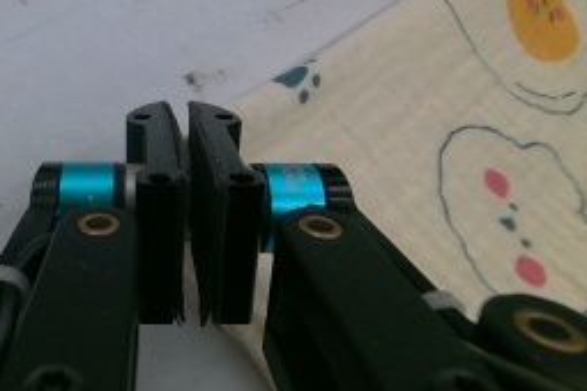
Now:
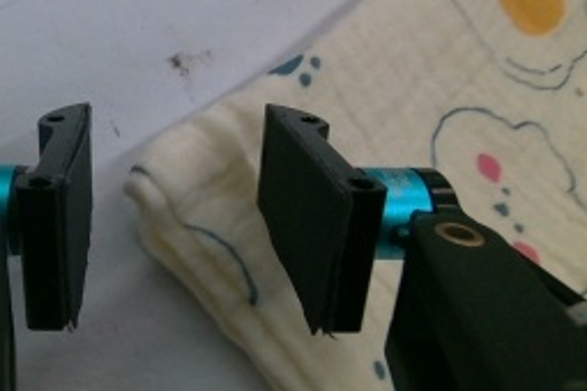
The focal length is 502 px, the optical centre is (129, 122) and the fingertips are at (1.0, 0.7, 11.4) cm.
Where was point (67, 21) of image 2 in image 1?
[93, 41]
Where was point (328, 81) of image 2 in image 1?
[326, 98]
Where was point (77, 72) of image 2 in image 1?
[100, 86]
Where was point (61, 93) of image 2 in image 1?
[84, 103]
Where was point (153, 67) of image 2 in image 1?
[169, 84]
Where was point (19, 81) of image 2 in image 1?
[47, 92]
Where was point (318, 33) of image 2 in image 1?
[327, 56]
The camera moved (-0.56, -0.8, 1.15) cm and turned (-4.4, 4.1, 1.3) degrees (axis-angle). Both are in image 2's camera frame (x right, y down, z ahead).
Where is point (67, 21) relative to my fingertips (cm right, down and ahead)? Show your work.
Match in image 1: (93, 41)
Lens distortion: small
Without the rotation = (93, 41) rotated by (4.4, -4.1, -1.3) degrees = (53, 1)
Parallax in y = 1 - 21 = -20 px
Pixels from centre = 1 - 122 = -121 px
Depth = (focal length * move down - pixels from centre * move ahead) / parallax = (502 * (-0.8) - (-121) * 1.15) / (-20) = (-401.6 - (-139.15)) / (-20) = -262.45 / (-20) = 13.1 cm
Right of the camera = (x - centre x) * depth / focal length = (67 - 129) * 13.1 / 502 = -1.6 cm
Down from the camera = (y - centre y) * depth / focal length = (21 - 122) * 13.1 / 502 = -2.6 cm
From the fingertips = (right, down, depth) - fingertips = (-1.6, -2.6, 13.1) - (1.0, 0.7, 11.4) = (-2.6, -3.3, 1.7) cm
Between the fingers? no
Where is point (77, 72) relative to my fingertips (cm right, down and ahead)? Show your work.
Match in image 1: (100, 86)
Lens distortion: small
Without the rotation = (100, 86) rotated by (4.4, -4.1, -1.3) degrees = (62, 48)
Parallax in y = 48 - 72 = -24 px
Pixels from centre = 48 - 122 = -74 px
Depth = (focal length * move down - pixels from centre * move ahead) / parallax = (502 * (-0.8) - (-74) * 1.15) / (-24) = (-401.6 - (-85.1)) / (-24) = -316.5 / (-24) = 13.2 cm
Right of the camera = (x - centre x) * depth / focal length = (77 - 129) * 13.2 / 502 = -1.4 cm
Down from the camera = (y - centre y) * depth / focal length = (72 - 122) * 13.2 / 502 = -1.3 cm
From the fingertips = (right, down, depth) - fingertips = (-1.4, -1.3, 13.2) - (1.0, 0.7, 11.4) = (-2.4, -2.0, 1.8) cm
Between the fingers? no
